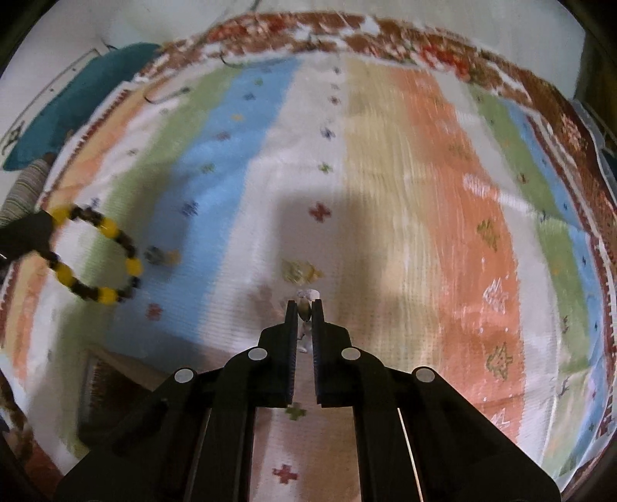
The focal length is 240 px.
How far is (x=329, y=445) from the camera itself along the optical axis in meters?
0.132

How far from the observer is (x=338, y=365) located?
0.247ft

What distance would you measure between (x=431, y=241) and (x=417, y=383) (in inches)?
6.75

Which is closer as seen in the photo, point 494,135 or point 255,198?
point 255,198

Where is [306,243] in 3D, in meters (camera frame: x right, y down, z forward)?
(-0.001, -0.008, 0.205)

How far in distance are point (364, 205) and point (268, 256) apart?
102 mm

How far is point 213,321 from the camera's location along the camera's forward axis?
18.0 cm

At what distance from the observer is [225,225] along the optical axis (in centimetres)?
21.9

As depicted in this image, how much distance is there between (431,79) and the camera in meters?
0.368

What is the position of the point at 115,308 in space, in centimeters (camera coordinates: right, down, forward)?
(-20.1, 5.8, 18.1)

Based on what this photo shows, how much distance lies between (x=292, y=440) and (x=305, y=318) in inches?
4.30

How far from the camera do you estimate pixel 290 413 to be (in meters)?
0.148

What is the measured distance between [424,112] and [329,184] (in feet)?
0.787

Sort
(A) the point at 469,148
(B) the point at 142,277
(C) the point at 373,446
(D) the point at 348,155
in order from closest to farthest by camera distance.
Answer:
1. (C) the point at 373,446
2. (B) the point at 142,277
3. (D) the point at 348,155
4. (A) the point at 469,148

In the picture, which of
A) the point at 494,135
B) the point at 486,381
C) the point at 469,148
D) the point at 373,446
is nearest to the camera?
the point at 373,446

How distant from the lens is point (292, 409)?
149mm

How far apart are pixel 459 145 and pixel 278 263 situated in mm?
305

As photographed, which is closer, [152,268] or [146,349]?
[146,349]

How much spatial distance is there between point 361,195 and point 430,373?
0.187 m

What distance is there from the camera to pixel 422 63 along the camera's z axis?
0.407 meters

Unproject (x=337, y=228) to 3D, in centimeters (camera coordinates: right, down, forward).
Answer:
(2.6, -2.2, 21.0)

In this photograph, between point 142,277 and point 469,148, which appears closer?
point 142,277

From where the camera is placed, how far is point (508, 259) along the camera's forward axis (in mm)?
192
